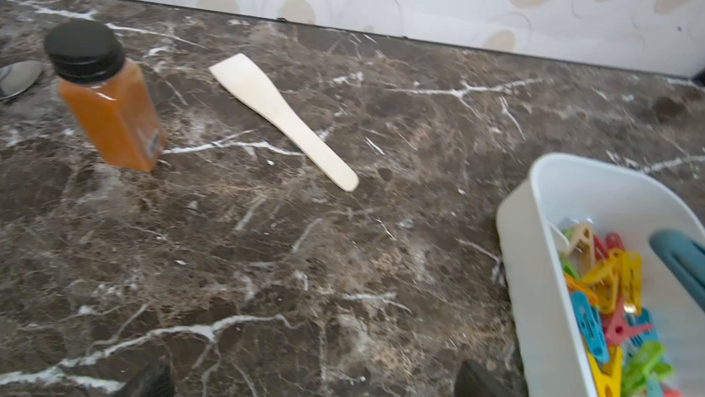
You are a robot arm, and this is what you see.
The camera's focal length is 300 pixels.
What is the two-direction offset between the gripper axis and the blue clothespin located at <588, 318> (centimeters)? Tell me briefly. It's 22.6 centimetres to the right and 9.7 centimetres down.
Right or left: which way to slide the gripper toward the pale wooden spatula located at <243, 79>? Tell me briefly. Left!
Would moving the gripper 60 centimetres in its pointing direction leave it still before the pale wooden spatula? no
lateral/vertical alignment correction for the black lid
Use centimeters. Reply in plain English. 14.4 centimetres to the left and 8.7 centimetres up, then it's aligned.
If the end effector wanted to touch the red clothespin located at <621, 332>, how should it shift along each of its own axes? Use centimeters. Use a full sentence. The gripper should go 25.9 centimetres to the right, 11.1 centimetres down and 11.5 centimetres forward.
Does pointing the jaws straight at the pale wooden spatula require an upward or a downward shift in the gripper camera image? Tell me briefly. I'd say up.
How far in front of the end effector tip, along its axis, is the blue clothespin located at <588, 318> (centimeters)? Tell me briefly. Around 11.6 centimetres to go.
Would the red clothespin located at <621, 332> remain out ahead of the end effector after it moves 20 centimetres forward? no
